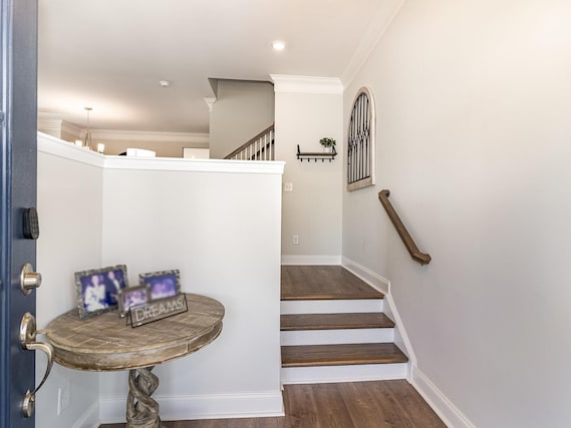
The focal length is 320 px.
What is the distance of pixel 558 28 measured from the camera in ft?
3.54

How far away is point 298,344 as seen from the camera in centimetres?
234

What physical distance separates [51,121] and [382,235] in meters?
6.66

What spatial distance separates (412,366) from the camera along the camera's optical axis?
2075mm

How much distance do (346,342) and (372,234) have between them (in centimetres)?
101

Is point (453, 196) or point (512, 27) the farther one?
point (453, 196)

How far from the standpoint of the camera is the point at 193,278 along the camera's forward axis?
1.77 m

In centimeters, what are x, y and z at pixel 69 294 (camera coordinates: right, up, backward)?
(-98, -37, -148)

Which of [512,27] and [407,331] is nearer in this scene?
[512,27]

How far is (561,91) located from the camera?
41.9 inches

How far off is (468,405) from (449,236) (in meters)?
0.84

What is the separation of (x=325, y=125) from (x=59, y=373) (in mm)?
3495

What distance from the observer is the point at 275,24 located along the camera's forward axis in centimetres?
278

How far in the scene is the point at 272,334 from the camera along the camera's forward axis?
1838mm

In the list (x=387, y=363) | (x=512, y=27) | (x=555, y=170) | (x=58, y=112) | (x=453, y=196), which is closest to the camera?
(x=555, y=170)

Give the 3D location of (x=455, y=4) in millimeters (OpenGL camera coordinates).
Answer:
(925, 1142, -1688)

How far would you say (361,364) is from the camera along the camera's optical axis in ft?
6.98

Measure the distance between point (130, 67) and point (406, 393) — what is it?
429 cm

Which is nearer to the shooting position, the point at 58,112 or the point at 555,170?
the point at 555,170

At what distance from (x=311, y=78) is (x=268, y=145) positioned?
980 mm

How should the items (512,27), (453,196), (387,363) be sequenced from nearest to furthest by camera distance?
(512,27) → (453,196) → (387,363)

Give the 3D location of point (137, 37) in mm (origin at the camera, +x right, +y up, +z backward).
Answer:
(-1417, 1702, -3094)

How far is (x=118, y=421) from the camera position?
1.75 meters
